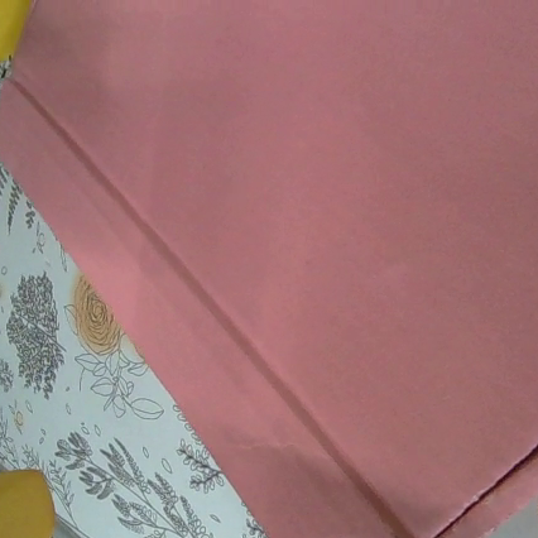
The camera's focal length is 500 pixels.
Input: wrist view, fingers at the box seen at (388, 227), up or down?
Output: In the picture, up.
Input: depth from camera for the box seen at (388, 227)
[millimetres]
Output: Its depth is about 94 mm.
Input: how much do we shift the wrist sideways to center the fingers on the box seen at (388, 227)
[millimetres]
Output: It comes to 18 mm to the right.
